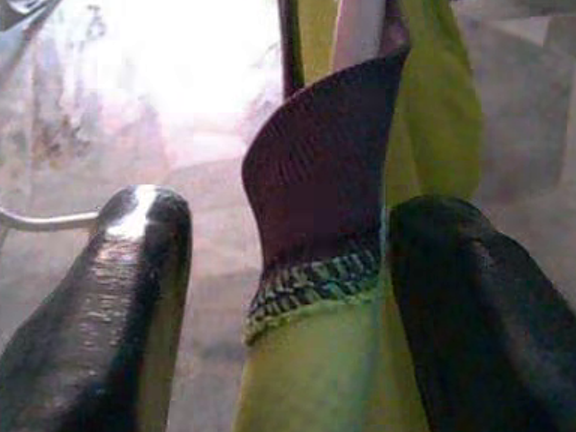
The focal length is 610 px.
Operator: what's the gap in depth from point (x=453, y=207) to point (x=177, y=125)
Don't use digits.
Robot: One hundred twenty-one centimetres.
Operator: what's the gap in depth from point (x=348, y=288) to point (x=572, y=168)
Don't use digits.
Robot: One hundred one centimetres.
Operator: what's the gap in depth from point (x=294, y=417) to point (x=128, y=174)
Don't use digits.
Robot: One hundred fifteen centimetres.
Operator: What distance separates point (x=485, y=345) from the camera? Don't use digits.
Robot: Seven centimetres.
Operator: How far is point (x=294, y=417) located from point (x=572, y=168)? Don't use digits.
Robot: One hundred thirteen centimetres.
